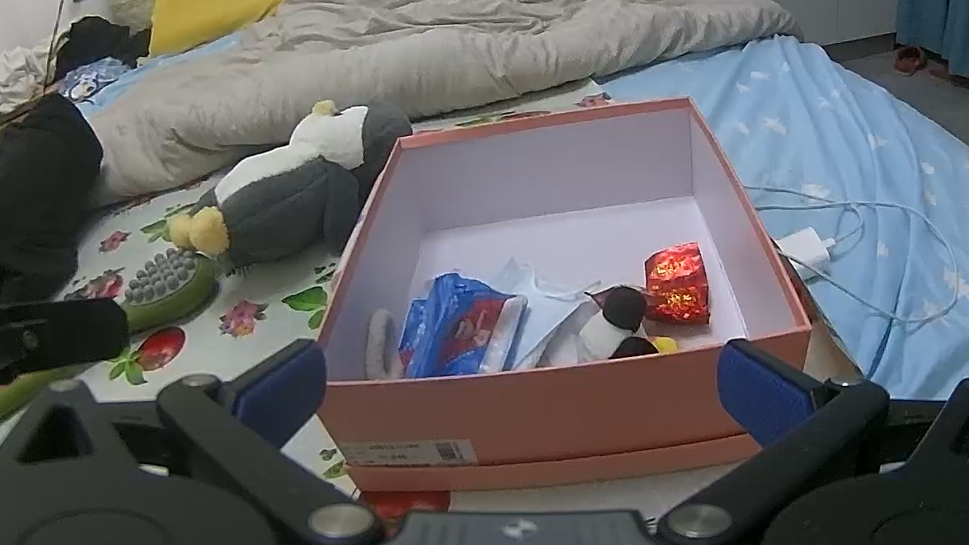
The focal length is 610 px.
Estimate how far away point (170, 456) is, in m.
0.08
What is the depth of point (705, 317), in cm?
47.9
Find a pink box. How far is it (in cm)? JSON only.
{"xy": [579, 196], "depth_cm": 65.1}
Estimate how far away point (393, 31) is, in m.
1.09
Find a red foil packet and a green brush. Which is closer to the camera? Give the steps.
Red foil packet: at (675, 270), depth ~ 50.9 cm
Green brush: at (176, 281), depth ~ 59.5 cm
Comparison: 50.9 < 59.5
Closer to the camera: red foil packet
